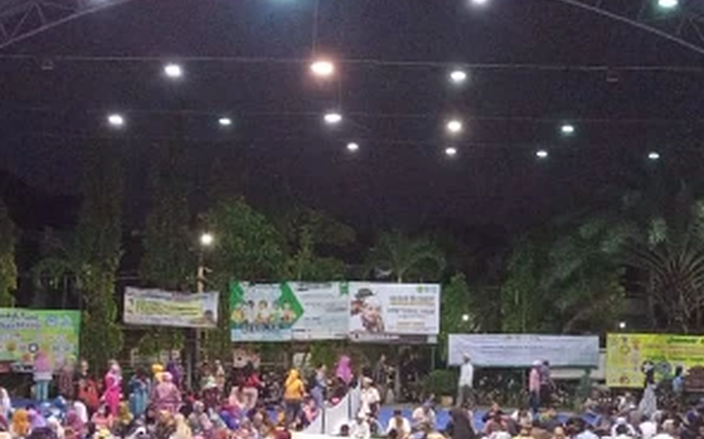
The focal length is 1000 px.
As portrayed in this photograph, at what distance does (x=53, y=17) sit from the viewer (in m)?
26.1

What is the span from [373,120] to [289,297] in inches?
287

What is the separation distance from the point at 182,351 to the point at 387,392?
5743 mm

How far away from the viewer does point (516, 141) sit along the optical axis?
1245 inches

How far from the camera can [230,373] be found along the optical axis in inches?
1015

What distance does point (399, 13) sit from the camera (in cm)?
2694

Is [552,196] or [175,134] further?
[552,196]

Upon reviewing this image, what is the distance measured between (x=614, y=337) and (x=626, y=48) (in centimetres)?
881

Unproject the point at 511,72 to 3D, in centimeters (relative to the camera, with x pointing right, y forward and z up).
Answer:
(480, 3023, 436)

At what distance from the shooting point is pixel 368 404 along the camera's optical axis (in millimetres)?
19886

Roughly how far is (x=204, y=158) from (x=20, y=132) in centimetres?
610

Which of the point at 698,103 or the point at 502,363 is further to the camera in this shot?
the point at 698,103

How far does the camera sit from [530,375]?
2493 cm

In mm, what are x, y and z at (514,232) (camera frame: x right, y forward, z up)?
(5390, 33073, -450)

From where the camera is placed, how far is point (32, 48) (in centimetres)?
2863

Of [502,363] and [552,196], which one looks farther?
[552,196]

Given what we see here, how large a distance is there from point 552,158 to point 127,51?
47.1 feet

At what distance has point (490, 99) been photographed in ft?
100

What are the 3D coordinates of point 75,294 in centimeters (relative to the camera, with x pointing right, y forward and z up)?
(-847, 3060, -232)

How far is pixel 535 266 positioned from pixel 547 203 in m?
6.05

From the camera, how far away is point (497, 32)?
28.0 metres
